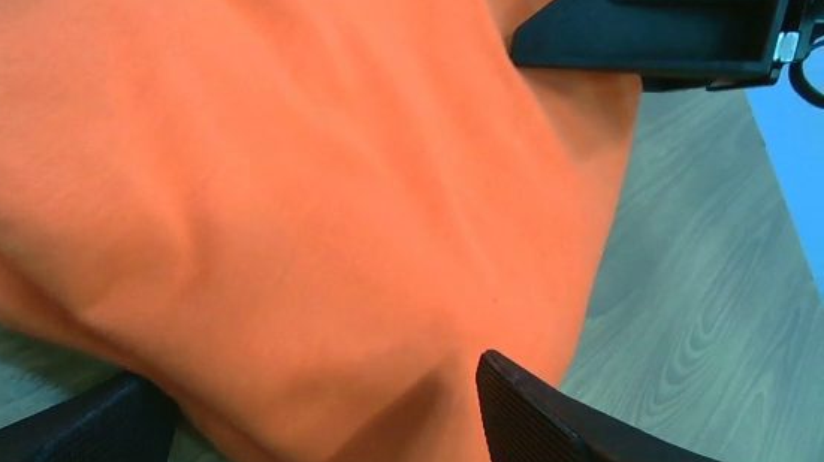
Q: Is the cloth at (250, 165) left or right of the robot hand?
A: left
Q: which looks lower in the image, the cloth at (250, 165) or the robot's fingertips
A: the robot's fingertips
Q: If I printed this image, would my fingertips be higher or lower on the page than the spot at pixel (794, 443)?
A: higher
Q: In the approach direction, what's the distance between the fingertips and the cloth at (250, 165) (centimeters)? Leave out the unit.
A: 2.3
